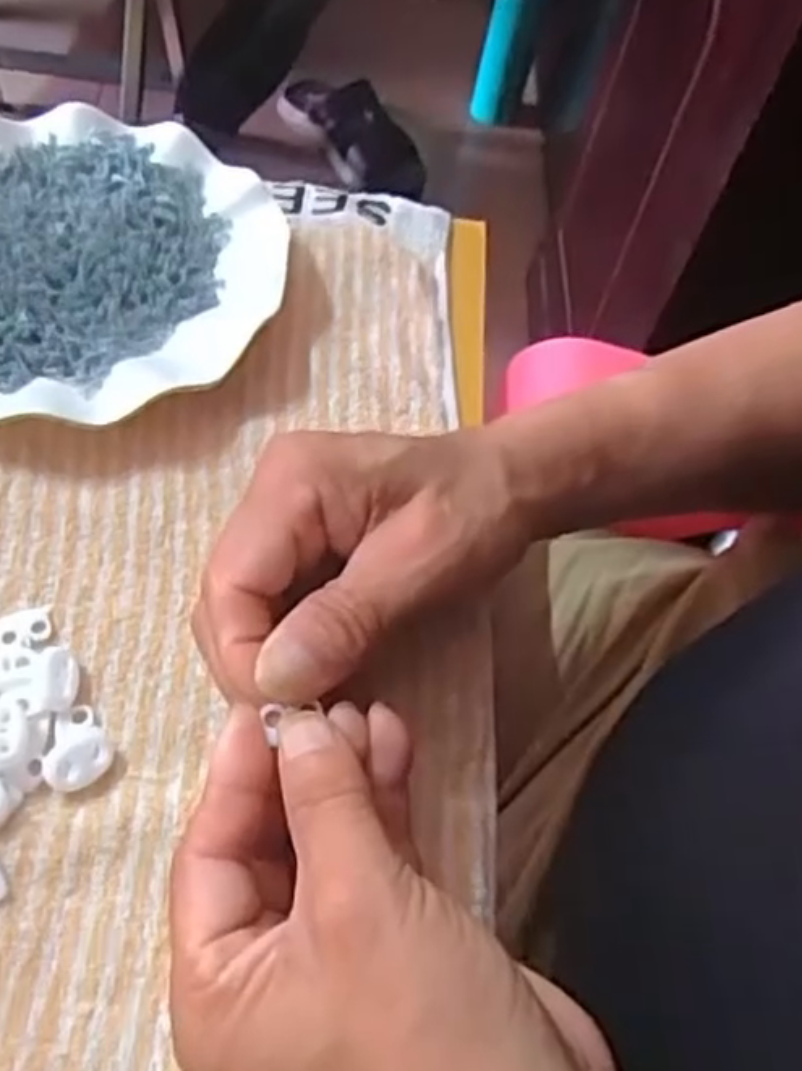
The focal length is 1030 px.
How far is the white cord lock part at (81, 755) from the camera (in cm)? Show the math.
Endpoints: (78, 706), (78, 792)
Physical span ~ 2.7 cm
Apparent span = 792 - 706 = 86 px
Distance = focal length * physical span / apparent span = 1030 * 2.7 / 86 = 32.3 cm
